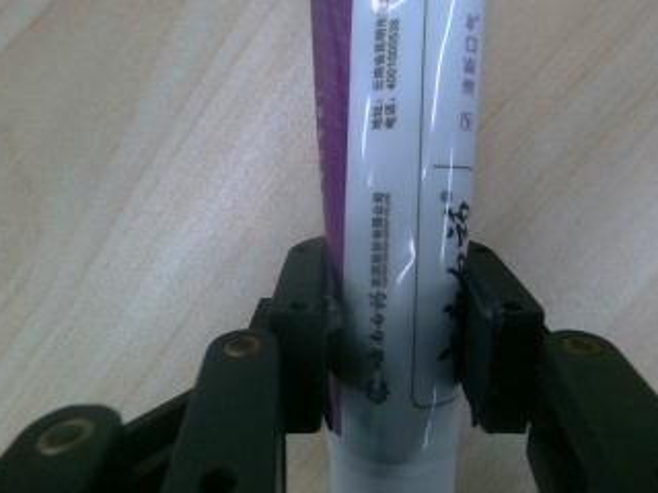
> what's the gap in depth from the tube located at column 404, row 155 to pixel column 587, row 77
About 3.2 cm
> How far from the tube located at column 404, row 155 is pixel column 52, row 344?
About 10.4 cm
> How much distance lies between pixel column 547, row 442 and pixel column 490, row 212, point to point?
About 6.0 cm
